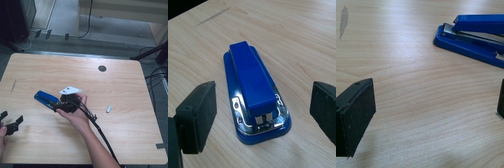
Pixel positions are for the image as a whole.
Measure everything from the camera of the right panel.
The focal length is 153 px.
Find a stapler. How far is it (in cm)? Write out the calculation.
Location: (488, 40)
Edge pixels: (482, 61), (497, 14)
Apparent size = sqrt((497 - 482)^2 + (61 - 14)^2) = 49 px
True size: about 6.1 cm
Distance from the camera = focal length * true size / apparent size = 153 * 6.1 / 49 = 19.0 cm
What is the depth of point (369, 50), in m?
0.179
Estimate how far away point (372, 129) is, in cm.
11.7
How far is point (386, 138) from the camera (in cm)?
11.5
